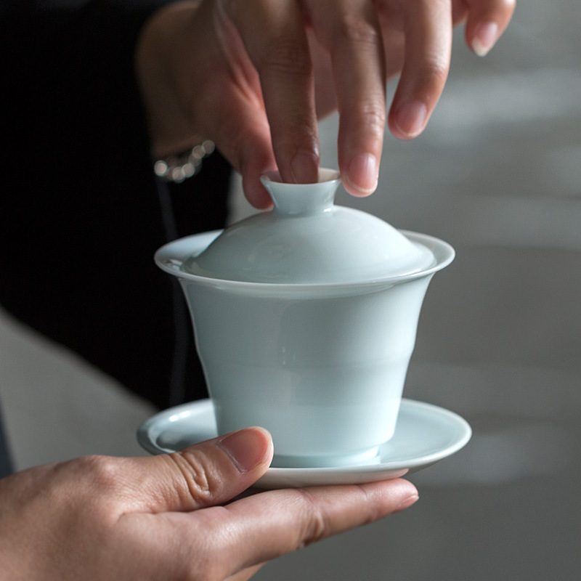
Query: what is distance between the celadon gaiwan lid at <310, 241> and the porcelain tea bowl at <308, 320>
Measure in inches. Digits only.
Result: 0.9
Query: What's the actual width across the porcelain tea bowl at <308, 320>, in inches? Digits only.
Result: 3.5
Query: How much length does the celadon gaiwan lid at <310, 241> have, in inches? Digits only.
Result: 2.9
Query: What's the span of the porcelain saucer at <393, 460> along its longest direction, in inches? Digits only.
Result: 4.2
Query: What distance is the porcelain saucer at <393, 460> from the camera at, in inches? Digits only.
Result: 13.6
